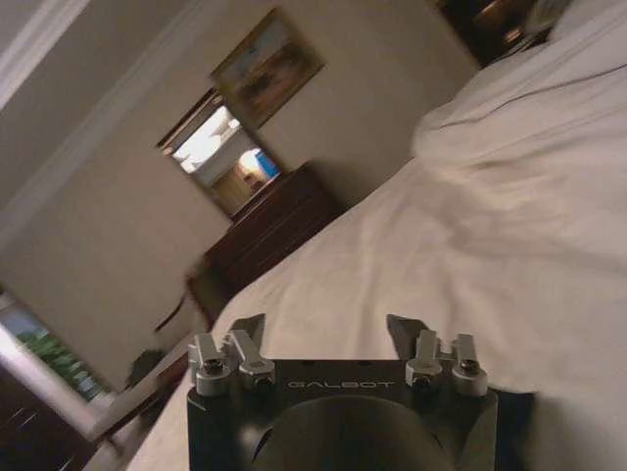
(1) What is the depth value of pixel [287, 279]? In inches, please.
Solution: Looks like 48.1 inches.
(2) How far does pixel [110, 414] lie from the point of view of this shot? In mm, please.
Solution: Approximately 3311 millimeters.
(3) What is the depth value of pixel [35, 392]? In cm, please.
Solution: Looks like 414.3 centimeters.
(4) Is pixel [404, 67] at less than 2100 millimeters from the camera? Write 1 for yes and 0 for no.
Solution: 0
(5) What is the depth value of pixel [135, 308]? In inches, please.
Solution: That's 150.2 inches.
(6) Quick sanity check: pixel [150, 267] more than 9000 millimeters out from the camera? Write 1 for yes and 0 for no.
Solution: 0
